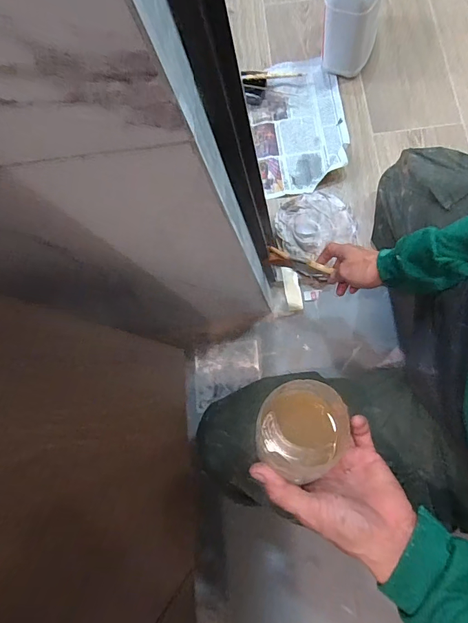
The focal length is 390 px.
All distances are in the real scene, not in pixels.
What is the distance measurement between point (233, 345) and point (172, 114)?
618mm

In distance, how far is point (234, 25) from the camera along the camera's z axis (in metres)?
0.930

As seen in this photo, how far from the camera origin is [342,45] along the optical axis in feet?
2.664

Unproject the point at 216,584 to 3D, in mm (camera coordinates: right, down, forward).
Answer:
(-17, 466, 717)

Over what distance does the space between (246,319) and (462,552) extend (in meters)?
0.565

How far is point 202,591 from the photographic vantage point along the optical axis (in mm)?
715

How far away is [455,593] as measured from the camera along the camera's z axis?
0.280 metres

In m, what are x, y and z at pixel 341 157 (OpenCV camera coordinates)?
(0.241, -0.338, 0.791)

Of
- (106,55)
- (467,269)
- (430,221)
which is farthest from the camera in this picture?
(430,221)

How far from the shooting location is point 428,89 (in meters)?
0.830

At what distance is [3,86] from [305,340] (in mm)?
659

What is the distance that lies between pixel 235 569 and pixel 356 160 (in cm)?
84.0

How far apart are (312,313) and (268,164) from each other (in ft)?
1.156

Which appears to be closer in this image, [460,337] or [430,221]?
[460,337]

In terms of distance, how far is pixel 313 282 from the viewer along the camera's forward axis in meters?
0.798

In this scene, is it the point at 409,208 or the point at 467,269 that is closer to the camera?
the point at 467,269

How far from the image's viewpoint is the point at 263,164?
2.797 ft

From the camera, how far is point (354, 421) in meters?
0.367

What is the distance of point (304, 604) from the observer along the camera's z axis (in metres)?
0.702

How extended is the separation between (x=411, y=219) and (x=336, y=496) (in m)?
0.466

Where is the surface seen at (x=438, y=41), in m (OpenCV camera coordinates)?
(0.519, -0.681, 0.861)

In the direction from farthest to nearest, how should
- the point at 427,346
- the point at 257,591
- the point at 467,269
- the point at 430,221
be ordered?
the point at 257,591
the point at 430,221
the point at 427,346
the point at 467,269

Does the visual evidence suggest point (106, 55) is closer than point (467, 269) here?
Yes
